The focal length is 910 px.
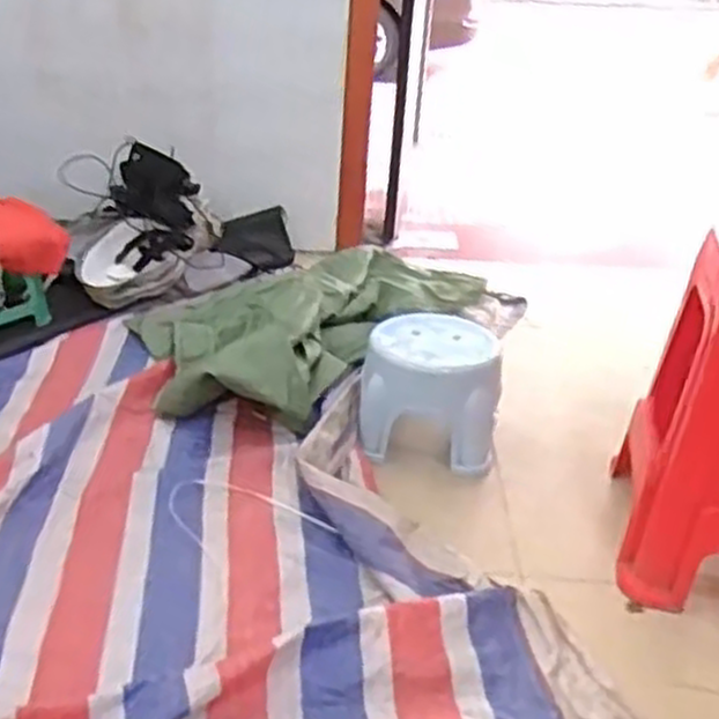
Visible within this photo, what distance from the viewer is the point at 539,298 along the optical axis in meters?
2.474

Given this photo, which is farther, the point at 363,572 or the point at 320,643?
the point at 363,572

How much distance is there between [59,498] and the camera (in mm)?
1544

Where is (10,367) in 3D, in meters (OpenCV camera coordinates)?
(-0.804, 0.017, 2.080)

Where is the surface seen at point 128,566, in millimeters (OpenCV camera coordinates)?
(-353, 317, 1392)

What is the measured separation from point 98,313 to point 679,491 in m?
1.488

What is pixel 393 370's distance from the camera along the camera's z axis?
64.35 inches

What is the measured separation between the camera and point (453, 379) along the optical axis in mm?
1637

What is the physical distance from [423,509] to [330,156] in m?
1.334

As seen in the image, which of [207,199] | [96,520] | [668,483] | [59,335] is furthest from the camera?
[207,199]

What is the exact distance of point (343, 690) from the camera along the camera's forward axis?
118.0cm

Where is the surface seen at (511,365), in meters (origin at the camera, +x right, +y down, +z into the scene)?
(0.344, 0.014, 2.066)

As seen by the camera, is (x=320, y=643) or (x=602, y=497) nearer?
(x=320, y=643)

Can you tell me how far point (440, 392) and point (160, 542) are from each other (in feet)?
1.823

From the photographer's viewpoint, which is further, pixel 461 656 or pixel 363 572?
pixel 363 572

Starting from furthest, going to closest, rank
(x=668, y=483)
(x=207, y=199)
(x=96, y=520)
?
(x=207, y=199), (x=96, y=520), (x=668, y=483)

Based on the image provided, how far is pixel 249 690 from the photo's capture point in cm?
112.1

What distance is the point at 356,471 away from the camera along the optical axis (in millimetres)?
1586

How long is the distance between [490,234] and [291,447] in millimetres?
1492

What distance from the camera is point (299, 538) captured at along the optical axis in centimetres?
144.1

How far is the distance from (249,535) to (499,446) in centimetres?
54.0

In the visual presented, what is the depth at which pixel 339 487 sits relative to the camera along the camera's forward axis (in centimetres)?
150.3

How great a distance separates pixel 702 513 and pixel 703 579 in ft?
0.578
